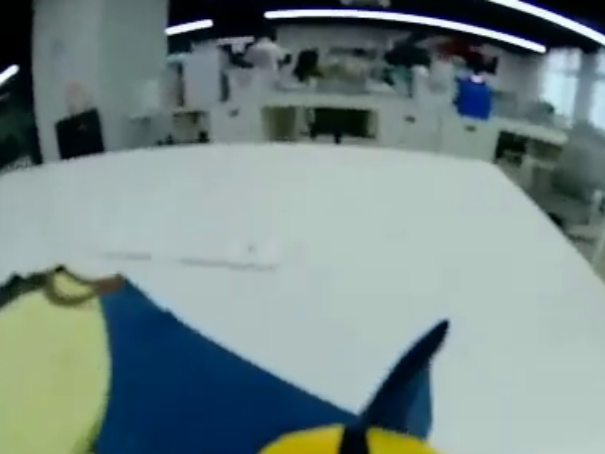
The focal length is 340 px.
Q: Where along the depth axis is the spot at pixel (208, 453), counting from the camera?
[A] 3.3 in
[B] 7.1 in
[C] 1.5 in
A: B
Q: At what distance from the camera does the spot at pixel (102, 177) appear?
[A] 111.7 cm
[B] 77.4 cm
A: B
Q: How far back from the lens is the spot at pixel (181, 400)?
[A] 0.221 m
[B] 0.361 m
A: A
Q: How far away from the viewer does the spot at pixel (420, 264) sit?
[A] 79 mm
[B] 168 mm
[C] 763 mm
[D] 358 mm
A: D
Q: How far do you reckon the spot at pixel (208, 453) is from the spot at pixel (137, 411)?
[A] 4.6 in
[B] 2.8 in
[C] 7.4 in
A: B
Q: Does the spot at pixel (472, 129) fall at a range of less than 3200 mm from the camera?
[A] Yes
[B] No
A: A
